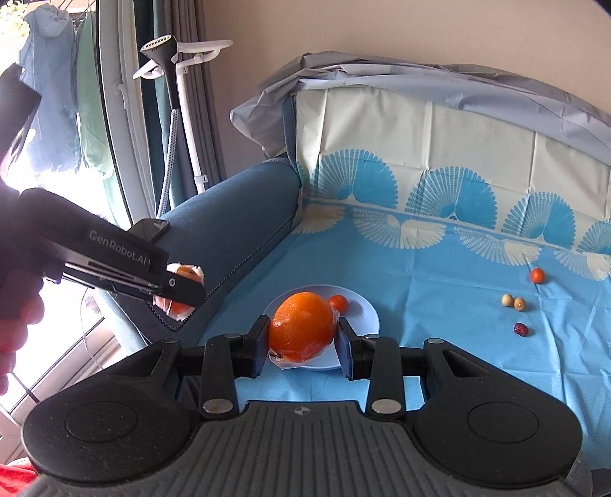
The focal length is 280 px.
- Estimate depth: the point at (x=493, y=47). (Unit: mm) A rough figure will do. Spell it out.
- five hundred forty-six millimetres
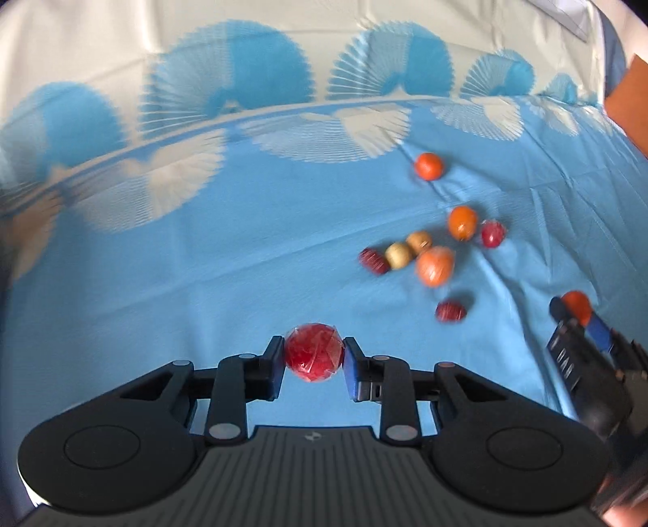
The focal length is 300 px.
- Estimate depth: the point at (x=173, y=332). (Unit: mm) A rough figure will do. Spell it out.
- two hundred sixty-two millimetres
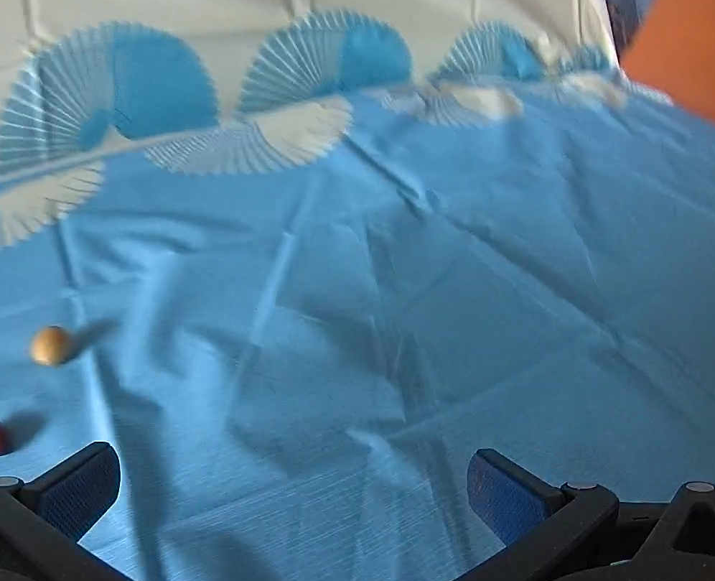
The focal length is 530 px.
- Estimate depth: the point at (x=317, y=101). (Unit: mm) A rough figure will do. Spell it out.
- six hundred thirty-eight millimetres
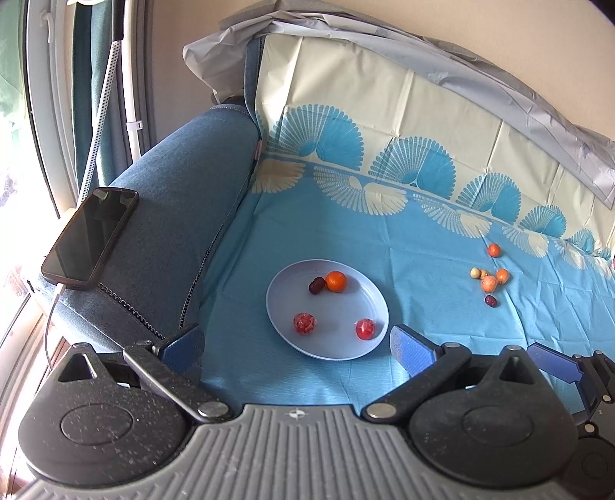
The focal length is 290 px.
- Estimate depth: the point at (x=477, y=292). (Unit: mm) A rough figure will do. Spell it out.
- five hundred thirty-three millimetres
